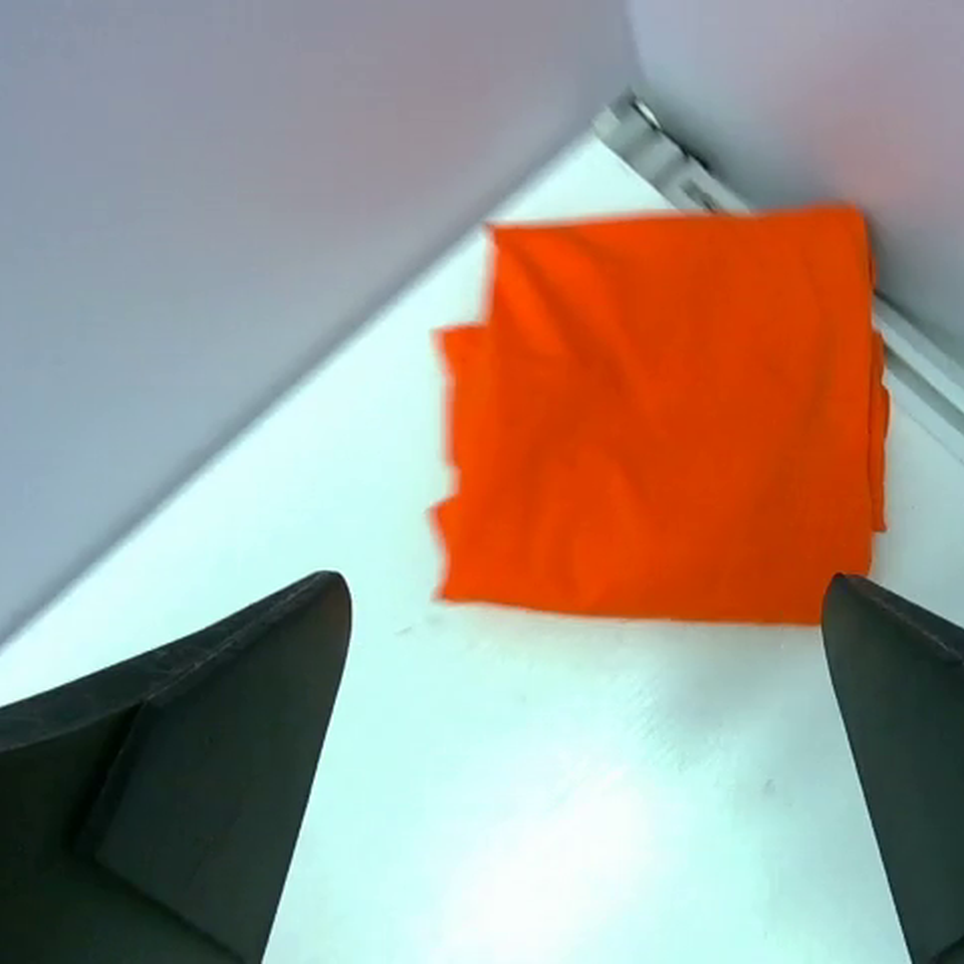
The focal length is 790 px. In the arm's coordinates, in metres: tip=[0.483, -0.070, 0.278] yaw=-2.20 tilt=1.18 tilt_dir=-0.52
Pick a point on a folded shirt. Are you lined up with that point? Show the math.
Folded shirt: pixel (661, 412)
Spot straight below the gripper: (716, 668)
Gap right in the image: about -0.020 m
Gap up in the image: about 0.128 m
Image right, in the arm's axes = (cos(yaw), sin(yaw)) = (cos(-2.20), sin(-2.20)) = (-0.589, -0.808)
Image up, in the arm's axes = (-sin(yaw), cos(yaw)) = (0.808, -0.589)
Move = gap right * image right + gap up * image up = -0.020 * (-0.589, -0.808) + 0.128 * (0.808, -0.589) = (0.115, -0.059) m
Goal = tip + move = (0.483, -0.070) + (0.115, -0.059) = (0.598, -0.129) m
Distance to move = sqrt(0.115^2 + (-0.059)^2) = 0.129 m
Lined up (within 0.02 m)? 0.129 >= 0.02, so no
